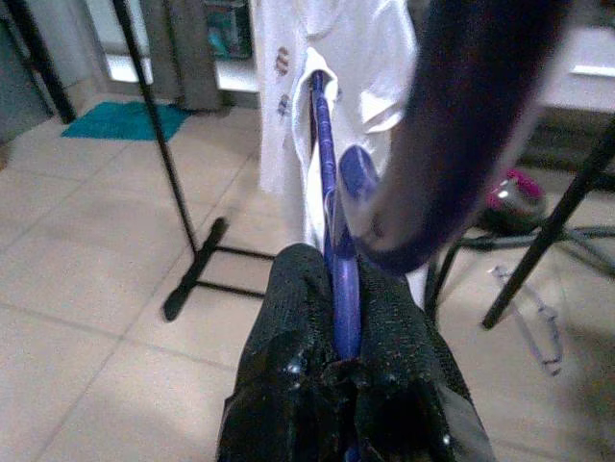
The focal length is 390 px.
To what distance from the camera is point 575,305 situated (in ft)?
3.368

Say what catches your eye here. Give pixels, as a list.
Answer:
- blue hanger (336, 242)

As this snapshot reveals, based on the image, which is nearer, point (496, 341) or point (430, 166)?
point (430, 166)

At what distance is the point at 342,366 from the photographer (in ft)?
0.206

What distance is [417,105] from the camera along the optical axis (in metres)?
0.063

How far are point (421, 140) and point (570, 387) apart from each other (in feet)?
3.493

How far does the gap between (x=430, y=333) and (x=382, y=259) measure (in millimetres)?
17

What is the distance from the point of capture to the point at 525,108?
0.061 metres

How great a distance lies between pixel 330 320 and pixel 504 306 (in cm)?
96.9

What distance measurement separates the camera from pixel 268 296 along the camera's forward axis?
75 millimetres

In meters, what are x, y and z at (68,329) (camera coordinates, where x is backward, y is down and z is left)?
(-0.978, 0.258, 0.603)

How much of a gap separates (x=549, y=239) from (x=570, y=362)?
1.275 feet

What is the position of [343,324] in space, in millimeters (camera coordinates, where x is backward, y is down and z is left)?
(-69, 17, -6)

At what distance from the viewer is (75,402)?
851mm

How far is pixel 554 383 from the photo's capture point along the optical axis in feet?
2.903

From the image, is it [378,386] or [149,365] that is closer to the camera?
[378,386]

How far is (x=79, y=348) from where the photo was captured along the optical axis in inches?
37.02
